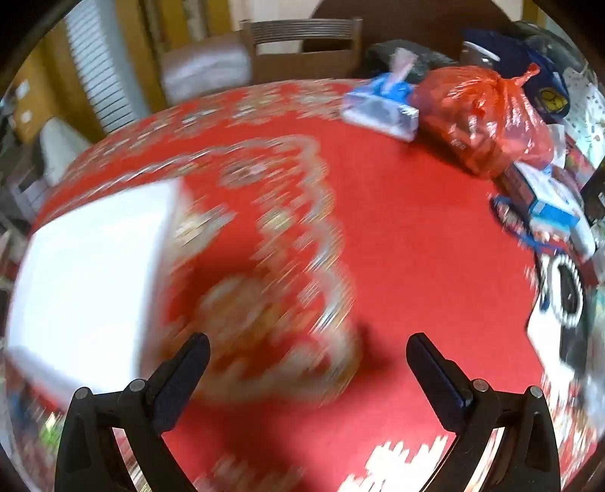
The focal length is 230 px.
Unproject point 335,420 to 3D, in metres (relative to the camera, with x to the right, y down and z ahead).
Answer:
(0.020, 0.100, 0.129)

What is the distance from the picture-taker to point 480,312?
6.19 inches

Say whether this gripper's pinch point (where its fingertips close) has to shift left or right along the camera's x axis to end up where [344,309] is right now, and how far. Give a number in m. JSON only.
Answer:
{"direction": "right", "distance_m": 0.027}

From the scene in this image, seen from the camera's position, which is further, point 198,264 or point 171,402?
point 198,264

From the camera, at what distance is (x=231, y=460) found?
11.4 cm

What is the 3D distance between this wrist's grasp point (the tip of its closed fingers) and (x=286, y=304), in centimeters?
4.1

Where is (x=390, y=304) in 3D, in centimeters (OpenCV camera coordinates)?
(6.4, 2.7, 16.5)

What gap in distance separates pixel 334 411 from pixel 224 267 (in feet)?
0.448

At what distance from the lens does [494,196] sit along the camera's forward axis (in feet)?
0.722

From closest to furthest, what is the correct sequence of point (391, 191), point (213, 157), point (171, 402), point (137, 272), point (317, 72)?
point (171, 402)
point (137, 272)
point (391, 191)
point (213, 157)
point (317, 72)

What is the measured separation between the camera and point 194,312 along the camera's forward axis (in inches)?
6.46

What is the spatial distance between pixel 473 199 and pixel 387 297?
0.182m

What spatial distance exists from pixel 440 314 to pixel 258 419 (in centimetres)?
15.5

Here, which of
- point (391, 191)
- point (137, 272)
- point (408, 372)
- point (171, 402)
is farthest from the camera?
point (391, 191)

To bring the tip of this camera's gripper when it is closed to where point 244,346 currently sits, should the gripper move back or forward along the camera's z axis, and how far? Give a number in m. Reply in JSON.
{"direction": "forward", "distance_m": 0.024}

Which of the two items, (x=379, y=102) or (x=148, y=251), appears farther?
(x=379, y=102)

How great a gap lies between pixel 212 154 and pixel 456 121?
306 mm

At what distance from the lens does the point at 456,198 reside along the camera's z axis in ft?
0.707

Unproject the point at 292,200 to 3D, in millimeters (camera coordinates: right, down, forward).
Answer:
(-11, -64, 212)

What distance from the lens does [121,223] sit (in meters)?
0.208

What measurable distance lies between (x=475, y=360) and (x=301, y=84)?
52.6 cm

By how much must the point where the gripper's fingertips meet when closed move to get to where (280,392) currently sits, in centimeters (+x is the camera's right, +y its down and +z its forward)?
(-1.7, 4.6, 0.9)

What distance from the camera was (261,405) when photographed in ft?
0.441

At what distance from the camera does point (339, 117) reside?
291mm

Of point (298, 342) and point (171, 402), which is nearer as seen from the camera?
point (171, 402)

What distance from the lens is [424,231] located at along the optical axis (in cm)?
19.4

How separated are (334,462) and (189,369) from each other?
0.115 meters
